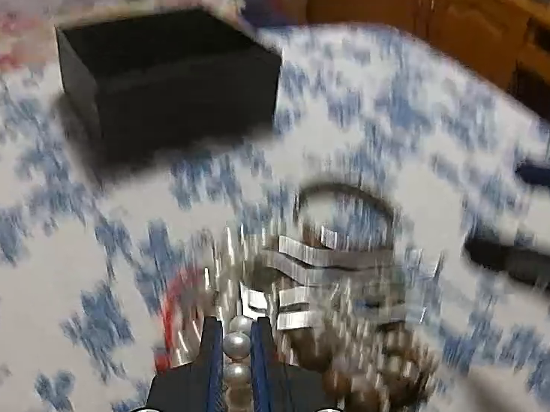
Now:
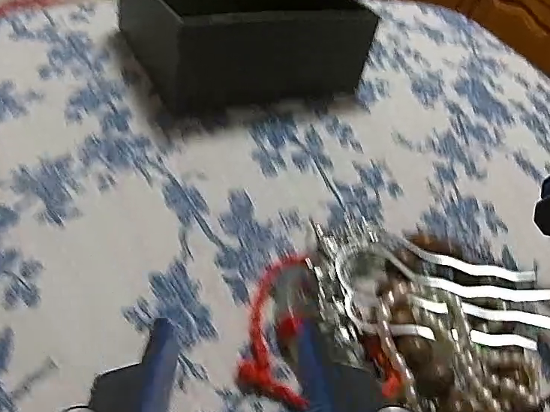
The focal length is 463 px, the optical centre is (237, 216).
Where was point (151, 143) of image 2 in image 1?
[86, 188]
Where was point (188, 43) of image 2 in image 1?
[106, 103]
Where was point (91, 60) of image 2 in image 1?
[39, 120]
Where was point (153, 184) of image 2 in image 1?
[86, 222]
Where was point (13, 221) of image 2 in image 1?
out of view
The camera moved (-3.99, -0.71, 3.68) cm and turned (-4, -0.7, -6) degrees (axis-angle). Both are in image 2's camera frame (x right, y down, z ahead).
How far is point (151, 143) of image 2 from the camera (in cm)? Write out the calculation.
Match in image 1: (86, 188)
Lens distortion: too large to triangulate
Depth by eye ≈ 22.6 cm
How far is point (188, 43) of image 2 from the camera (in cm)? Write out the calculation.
Match in image 1: (106, 103)
Lens distortion: too large to triangulate
Depth by eye ≈ 20.9 cm
